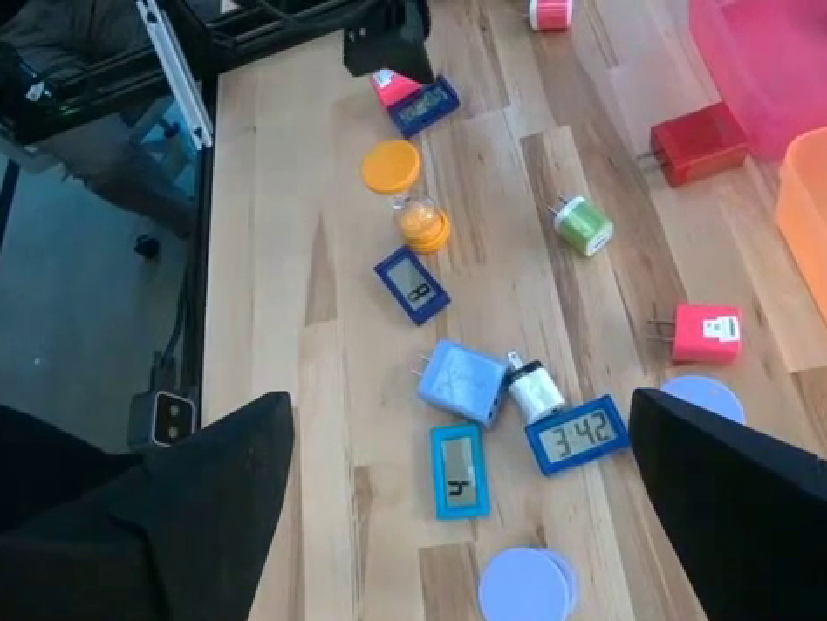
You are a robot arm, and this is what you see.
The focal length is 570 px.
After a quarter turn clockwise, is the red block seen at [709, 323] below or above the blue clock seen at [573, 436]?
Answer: below
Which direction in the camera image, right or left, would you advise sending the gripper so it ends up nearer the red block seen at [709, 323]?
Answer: right
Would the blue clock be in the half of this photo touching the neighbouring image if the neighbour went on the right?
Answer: yes
